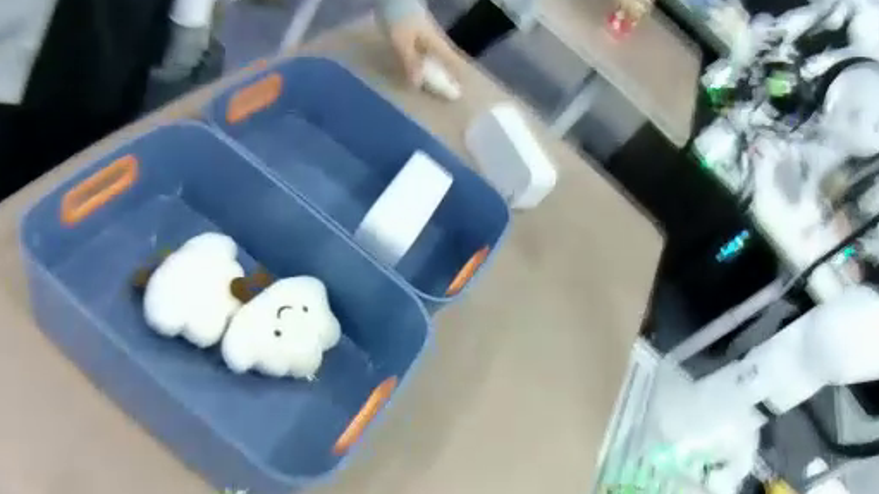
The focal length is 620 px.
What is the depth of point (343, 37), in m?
0.80
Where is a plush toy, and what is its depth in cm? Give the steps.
Pixel: (281, 336)
Edge pixels: (277, 376), (286, 279)
Span in the image = sqrt((286 - 277)^2 + (376 - 279)^2) = 97 px
Physical span ≈ 7.6 cm
Distance from the camera = focal length * physical span / span in the image = 620 * 7.6 / 97 = 48.6 cm
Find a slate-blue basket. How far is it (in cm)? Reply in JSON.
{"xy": [265, 436], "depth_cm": 46.2}
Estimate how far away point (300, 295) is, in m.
0.47
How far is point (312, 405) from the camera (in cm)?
49.7
